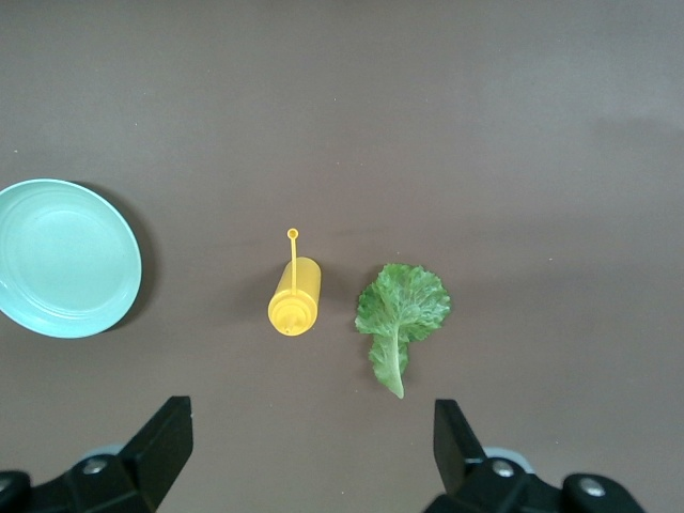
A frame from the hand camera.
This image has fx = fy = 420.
depth at the spot at <425, 87> (centimetres)	48.7
depth at the spot at <199, 394> (centimetres)	57.1
depth at the spot at <158, 335> (centimetres)	54.9
depth at the spot at <330, 82> (centimetres)	48.3
depth at the spot at <252, 34> (centimetres)	46.9
